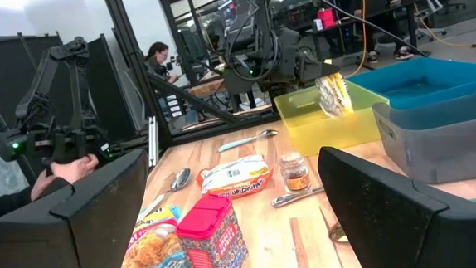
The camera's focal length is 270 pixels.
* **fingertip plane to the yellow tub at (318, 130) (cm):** 36.2
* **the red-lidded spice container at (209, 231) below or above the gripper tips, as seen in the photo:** below
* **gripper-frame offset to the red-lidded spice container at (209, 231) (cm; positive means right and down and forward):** -1.7, +15.3, +12.3
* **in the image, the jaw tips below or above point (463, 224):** above
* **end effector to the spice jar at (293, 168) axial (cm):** 25.9
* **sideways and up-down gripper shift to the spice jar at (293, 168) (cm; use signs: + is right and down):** +10.9, +16.1
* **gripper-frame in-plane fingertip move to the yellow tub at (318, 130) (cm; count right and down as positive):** +17.9, +14.2
